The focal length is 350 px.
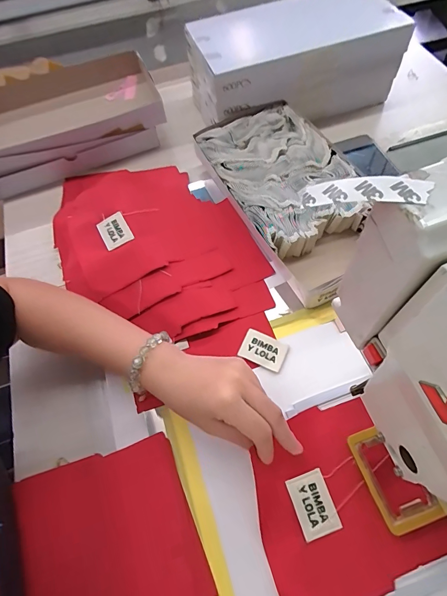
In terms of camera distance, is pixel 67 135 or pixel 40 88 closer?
pixel 67 135

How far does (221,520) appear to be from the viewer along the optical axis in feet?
1.052

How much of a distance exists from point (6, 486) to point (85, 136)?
1.491 feet

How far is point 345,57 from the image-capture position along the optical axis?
525 millimetres

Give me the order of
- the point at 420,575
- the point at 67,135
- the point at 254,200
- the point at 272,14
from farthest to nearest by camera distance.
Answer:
1. the point at 272,14
2. the point at 67,135
3. the point at 254,200
4. the point at 420,575

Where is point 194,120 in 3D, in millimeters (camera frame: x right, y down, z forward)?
(-50, -306, 600)

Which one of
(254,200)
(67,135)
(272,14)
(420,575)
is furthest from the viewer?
(272,14)

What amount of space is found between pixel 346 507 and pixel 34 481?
30.3 cm

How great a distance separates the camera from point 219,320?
0.398m

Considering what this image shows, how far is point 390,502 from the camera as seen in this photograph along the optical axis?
0.300 m

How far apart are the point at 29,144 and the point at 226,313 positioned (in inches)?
14.81

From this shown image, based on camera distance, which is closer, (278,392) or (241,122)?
(278,392)

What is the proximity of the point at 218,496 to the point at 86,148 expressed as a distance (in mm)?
506

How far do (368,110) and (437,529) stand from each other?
61.2 cm

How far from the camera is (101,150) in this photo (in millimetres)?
546

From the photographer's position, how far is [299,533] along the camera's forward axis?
30.1 cm

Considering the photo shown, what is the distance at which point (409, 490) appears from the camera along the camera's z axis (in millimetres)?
301

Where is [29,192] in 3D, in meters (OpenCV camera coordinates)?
(-0.305, -0.165, 0.543)

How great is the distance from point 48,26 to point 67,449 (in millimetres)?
962

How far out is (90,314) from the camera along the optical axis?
1.151 feet

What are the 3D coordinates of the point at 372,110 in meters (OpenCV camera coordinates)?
(0.260, -0.327, 0.604)

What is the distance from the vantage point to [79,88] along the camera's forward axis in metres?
0.600

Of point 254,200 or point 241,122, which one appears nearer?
point 254,200
